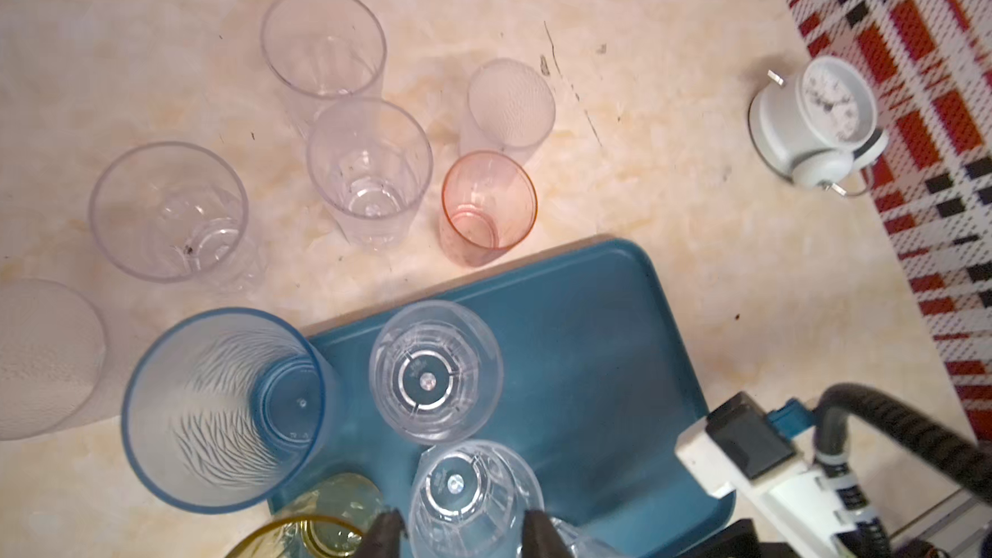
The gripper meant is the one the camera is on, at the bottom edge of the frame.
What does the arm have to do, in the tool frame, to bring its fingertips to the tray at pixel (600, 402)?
You'd move 13.4 centimeters to the right, 13.9 centimeters down and 22.2 centimeters forward.
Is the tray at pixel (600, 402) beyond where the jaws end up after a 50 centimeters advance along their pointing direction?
Nope
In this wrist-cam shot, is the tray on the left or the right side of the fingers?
The tray? right.
